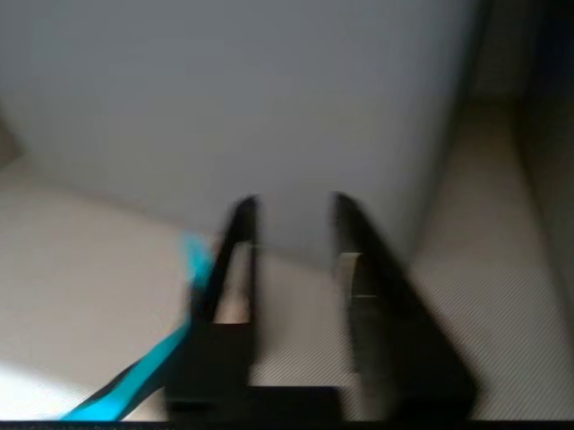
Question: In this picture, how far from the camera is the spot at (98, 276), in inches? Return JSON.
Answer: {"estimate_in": 9.2}

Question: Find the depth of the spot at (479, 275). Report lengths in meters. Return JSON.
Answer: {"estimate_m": 0.208}

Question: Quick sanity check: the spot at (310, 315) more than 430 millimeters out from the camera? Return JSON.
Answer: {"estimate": false}

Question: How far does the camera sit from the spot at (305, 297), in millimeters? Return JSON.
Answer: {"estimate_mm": 210}

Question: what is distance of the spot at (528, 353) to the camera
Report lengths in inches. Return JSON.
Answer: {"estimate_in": 6.9}

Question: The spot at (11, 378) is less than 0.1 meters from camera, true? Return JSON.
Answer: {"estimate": false}

